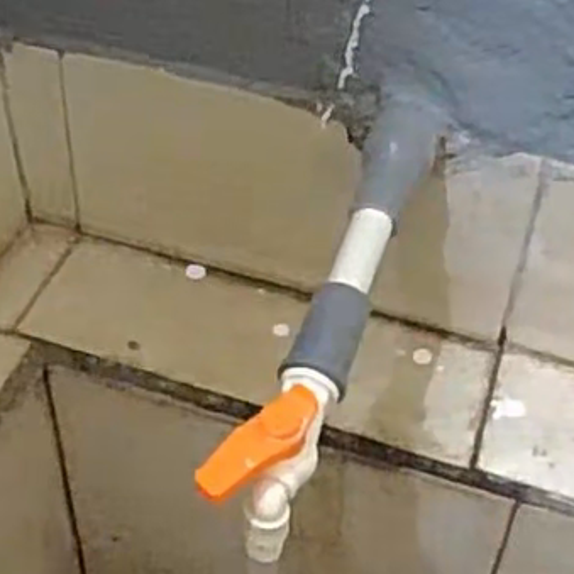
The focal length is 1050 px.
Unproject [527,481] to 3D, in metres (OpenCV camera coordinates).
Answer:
(0.140, 0.113, 0.621)

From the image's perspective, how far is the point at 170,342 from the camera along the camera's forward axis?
0.676 m

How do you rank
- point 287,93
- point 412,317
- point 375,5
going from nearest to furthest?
point 375,5 → point 287,93 → point 412,317

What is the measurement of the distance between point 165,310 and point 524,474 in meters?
0.251

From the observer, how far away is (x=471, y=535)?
0.654 meters

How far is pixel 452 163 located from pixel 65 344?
10.66 inches

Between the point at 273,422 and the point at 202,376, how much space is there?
0.213 m

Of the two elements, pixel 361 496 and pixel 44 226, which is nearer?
pixel 361 496

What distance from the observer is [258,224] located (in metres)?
0.693

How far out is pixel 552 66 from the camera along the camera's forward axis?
1.821 feet

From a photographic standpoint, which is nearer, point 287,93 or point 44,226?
point 287,93

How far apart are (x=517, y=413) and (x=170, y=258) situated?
25.9cm

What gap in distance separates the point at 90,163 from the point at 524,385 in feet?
1.054

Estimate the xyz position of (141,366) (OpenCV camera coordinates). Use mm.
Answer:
(-92, 50, 661)

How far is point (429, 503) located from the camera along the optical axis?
64.0 cm

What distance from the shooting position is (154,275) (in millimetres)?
725

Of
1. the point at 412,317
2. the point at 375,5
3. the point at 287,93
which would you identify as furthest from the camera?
the point at 412,317

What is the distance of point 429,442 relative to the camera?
63.9 centimetres

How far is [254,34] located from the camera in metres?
0.608

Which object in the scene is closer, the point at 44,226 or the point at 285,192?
the point at 285,192

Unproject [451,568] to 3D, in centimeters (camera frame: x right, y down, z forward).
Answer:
(10.4, 17.8, 67.9)

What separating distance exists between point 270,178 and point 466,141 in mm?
134

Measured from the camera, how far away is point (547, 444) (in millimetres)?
640
